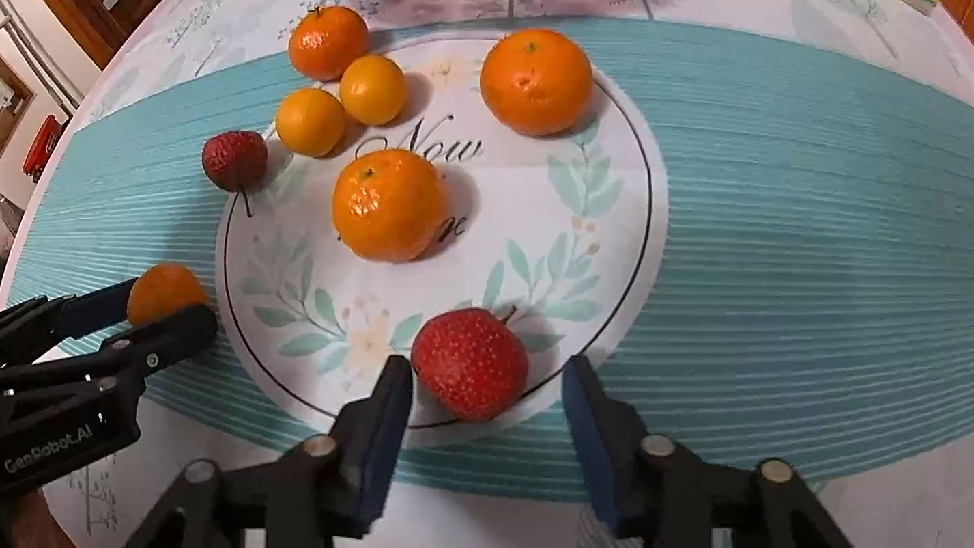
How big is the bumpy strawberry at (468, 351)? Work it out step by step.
Actual size ≈ 3.2 cm
Endpoints: (457, 309), (486, 420)
Apparent size = sqrt((486 - 457)^2 + (420 - 309)^2) = 115 px
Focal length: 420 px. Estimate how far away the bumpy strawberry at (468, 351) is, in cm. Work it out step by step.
Depth = focal length * actual size / apparent size = 420 * 3.2 / 115 = 11.7 cm
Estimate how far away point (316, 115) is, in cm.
16.4
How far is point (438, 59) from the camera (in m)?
0.202
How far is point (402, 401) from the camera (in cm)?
10.7
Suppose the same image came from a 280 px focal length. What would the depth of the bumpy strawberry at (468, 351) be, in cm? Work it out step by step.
Depth = focal length * actual size / apparent size = 280 * 3.2 / 115 = 7.8 cm
